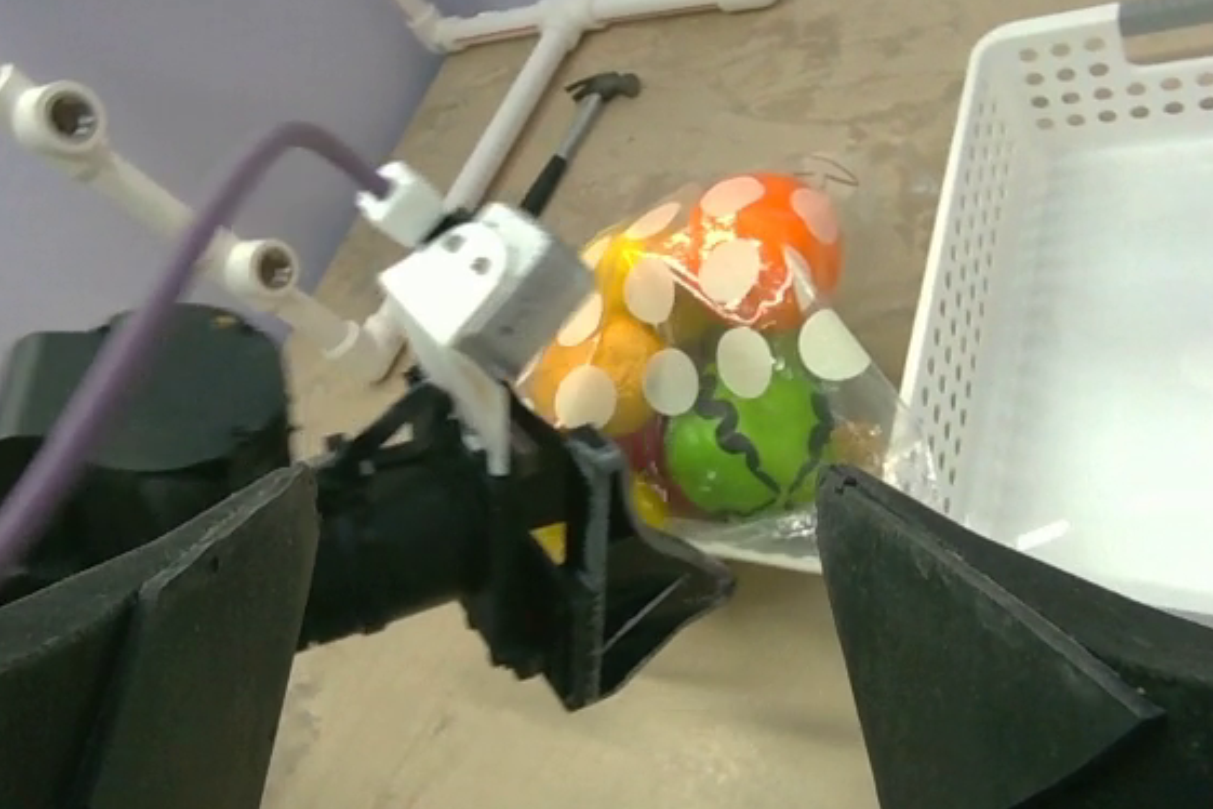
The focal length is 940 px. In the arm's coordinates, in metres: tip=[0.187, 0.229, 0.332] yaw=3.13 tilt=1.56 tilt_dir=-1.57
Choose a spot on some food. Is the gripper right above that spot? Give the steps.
Food: at (697, 351)
Going straight down, the gripper lands: below the image
Offset right in the image ≈ -0.052 m
Offset up in the image ≈ 0.193 m
Image right, in the arm's axes = (cos(yaw), sin(yaw)) = (cos(3.13), sin(3.13)) = (-1.000, 0.012)
Image up, in the arm's axes = (-sin(yaw), cos(yaw)) = (-0.012, -1.000)
Move = offset right × image right + offset up × image up = -0.052 × (-1.000, 0.012) + 0.193 × (-0.012, -1.000) = (0.050, -0.194) m
Target = tip + move = (0.187, 0.229) + (0.050, -0.194) = (0.237, 0.035) m
Length of the move = √(0.050² + (-0.194)²) = 0.200 m
Lined up (within 0.02 m)? 0.200 ≥ 0.02, so no
